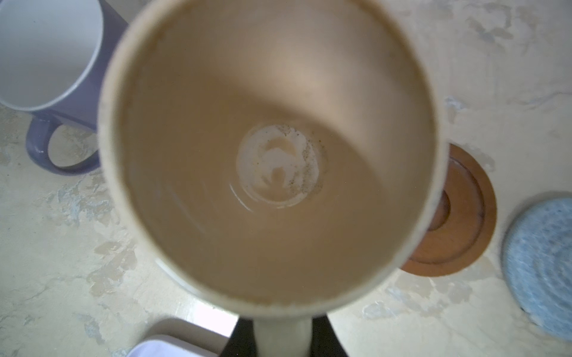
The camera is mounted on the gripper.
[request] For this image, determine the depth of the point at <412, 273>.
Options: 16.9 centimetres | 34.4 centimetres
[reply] 16.9 centimetres
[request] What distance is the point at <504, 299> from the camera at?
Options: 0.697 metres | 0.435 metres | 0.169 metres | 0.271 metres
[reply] 0.169 metres
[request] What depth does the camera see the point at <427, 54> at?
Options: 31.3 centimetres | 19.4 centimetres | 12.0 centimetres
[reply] 19.4 centimetres
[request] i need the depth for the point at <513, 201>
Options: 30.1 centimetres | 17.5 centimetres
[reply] 17.5 centimetres
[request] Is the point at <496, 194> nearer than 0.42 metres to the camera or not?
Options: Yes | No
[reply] Yes
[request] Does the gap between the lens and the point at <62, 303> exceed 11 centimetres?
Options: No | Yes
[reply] Yes
